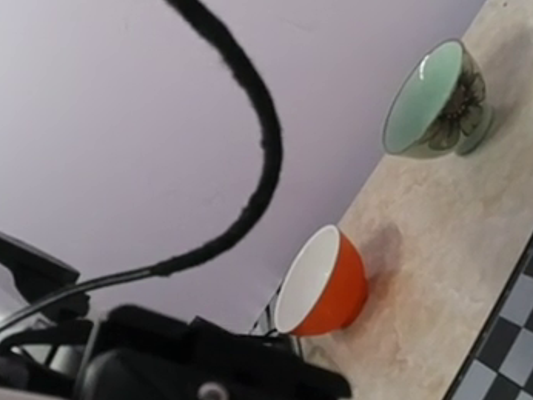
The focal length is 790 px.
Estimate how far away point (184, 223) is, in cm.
96.8
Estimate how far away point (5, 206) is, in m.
0.95
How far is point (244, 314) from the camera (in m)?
1.02
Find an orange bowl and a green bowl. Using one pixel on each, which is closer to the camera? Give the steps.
Orange bowl: at (331, 293), depth ≈ 71.6 cm
Green bowl: at (441, 116), depth ≈ 64.9 cm
Compare the depths: 64.9 < 71.6
Answer: green bowl
